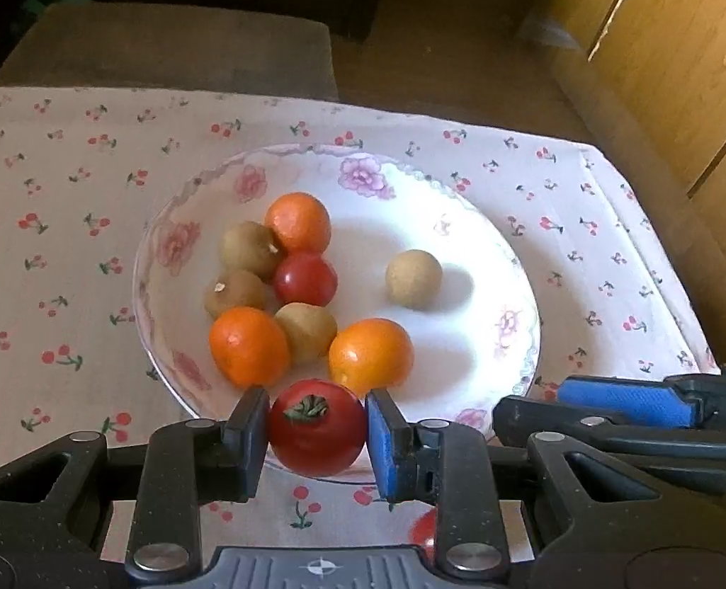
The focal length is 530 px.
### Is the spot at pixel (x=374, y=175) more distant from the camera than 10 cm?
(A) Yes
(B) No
A

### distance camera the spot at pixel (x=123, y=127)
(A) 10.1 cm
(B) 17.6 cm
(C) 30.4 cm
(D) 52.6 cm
C

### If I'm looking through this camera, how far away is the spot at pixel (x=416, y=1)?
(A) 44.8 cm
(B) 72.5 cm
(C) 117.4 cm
C

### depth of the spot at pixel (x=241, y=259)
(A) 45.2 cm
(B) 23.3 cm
B

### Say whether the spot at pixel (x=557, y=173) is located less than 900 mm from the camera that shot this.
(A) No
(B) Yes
B

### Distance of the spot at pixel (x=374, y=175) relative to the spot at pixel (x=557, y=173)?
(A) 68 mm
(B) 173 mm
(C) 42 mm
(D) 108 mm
B

